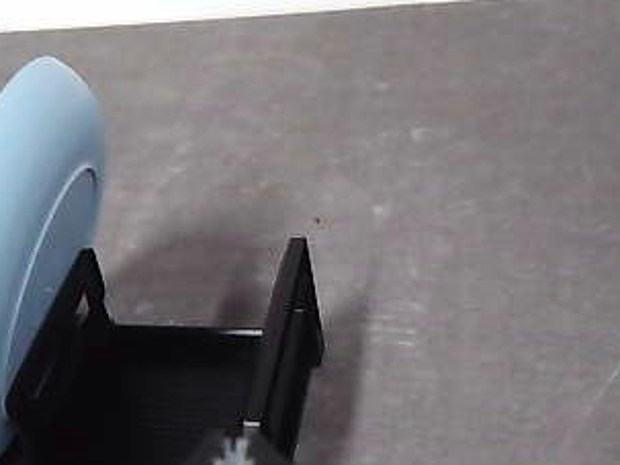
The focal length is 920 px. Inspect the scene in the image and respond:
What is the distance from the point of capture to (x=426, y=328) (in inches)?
19.44

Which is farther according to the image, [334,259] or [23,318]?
[334,259]

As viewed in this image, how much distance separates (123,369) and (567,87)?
368 millimetres

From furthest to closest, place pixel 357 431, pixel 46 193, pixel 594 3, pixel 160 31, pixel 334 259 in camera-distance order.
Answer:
pixel 160 31 → pixel 594 3 → pixel 334 259 → pixel 357 431 → pixel 46 193

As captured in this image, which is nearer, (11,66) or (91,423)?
(91,423)

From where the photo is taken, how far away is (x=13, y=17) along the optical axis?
85.2 cm

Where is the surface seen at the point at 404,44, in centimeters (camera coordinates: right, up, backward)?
(7.3, 14.7, -73.8)

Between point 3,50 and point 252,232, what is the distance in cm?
38.1

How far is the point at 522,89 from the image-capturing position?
66.4 cm

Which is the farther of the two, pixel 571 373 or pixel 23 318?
pixel 571 373

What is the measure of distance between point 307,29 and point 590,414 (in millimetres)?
447

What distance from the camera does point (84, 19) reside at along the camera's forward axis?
843 millimetres

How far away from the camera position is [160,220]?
0.60 m

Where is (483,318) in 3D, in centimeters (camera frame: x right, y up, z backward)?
(9.2, -4.6, -49.5)

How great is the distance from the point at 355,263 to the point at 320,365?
3.26 inches

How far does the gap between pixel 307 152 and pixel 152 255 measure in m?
0.14

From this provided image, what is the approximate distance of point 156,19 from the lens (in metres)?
0.83

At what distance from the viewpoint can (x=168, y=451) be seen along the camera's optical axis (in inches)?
17.42

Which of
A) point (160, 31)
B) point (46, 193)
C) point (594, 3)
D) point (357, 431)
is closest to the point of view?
point (46, 193)

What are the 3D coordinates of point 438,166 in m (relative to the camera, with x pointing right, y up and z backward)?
(0.083, 0.042, -0.606)

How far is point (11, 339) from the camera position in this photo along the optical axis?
352mm

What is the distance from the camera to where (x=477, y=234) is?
0.55m

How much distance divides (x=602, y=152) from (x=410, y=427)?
247mm
